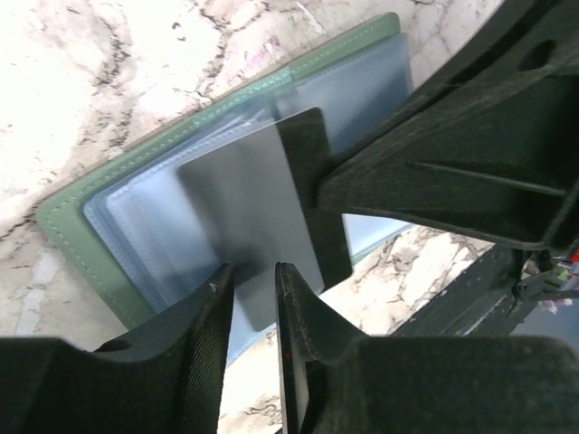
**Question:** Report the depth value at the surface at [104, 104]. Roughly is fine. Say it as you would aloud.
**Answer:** twelve centimetres

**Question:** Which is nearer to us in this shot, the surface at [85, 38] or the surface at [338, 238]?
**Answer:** the surface at [85, 38]

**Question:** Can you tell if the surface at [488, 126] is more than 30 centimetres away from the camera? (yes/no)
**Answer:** no

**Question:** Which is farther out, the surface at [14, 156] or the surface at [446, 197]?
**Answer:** the surface at [446, 197]

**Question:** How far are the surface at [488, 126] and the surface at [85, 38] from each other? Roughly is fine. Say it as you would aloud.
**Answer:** thirteen centimetres

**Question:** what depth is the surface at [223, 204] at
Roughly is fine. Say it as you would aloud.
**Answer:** fourteen centimetres

